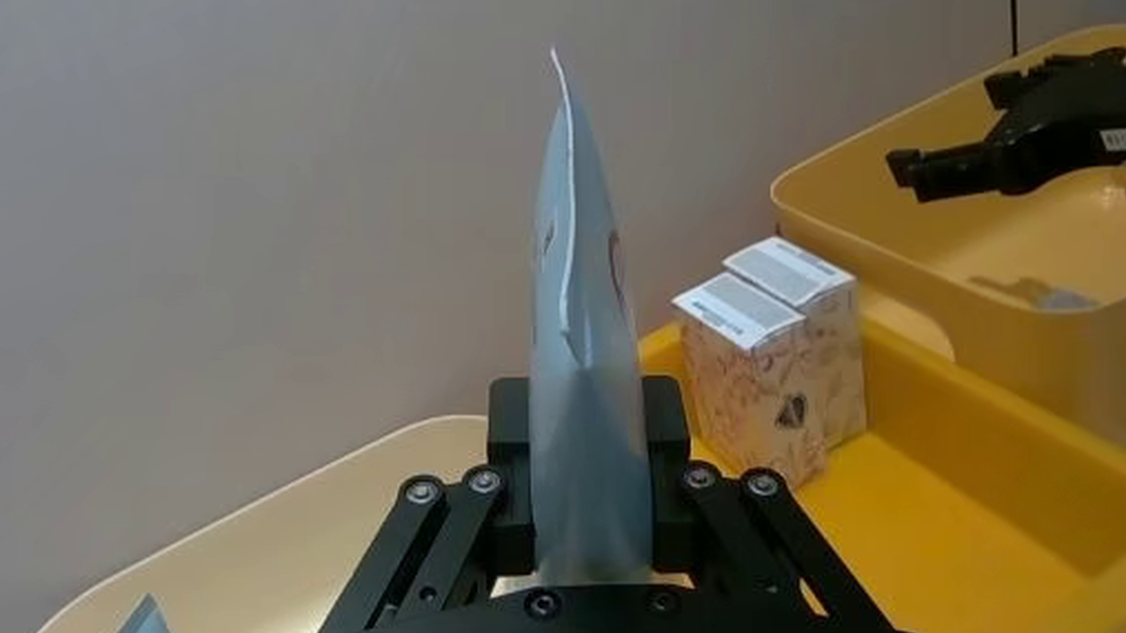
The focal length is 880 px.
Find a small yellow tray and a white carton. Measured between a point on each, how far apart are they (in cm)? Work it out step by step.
Small yellow tray: pixel (1009, 538), depth: about 38.9 cm
White carton: pixel (811, 287), depth: about 41.9 cm
Difference across the image: about 13.7 cm
Depth difference = 41.9 - 38.9 = 3.0 cm
Distance = sqrt(difference across the image^2 + depth difference^2) = sqrt(13.7^2 + 3.0^2) = 14.0 cm
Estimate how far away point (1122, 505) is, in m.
0.326
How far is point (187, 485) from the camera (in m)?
0.410
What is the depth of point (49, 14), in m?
0.326
